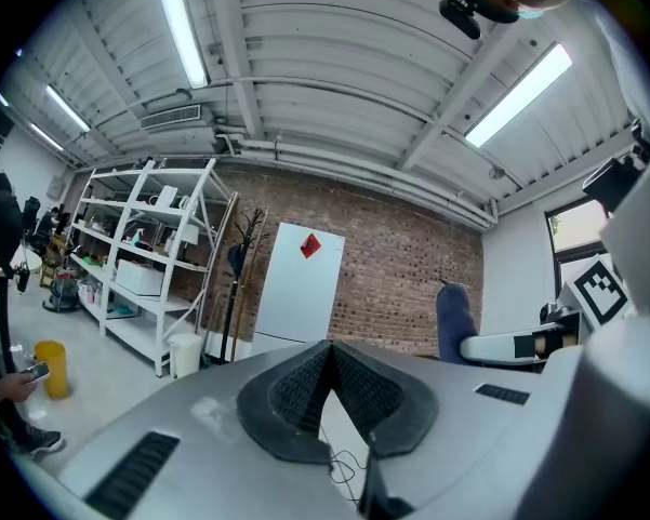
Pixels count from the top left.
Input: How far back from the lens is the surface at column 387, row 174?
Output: 6.0 feet.
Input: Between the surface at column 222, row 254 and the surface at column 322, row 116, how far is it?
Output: 6.4 feet.
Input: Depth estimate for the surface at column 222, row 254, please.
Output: 5.7 feet.
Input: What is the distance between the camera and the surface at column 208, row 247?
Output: 5.7 feet.
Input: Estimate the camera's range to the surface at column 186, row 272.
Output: 5.4 feet.
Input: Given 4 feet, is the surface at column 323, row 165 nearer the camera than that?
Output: Nope.
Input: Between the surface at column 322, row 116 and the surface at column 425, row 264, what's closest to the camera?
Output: The surface at column 322, row 116.
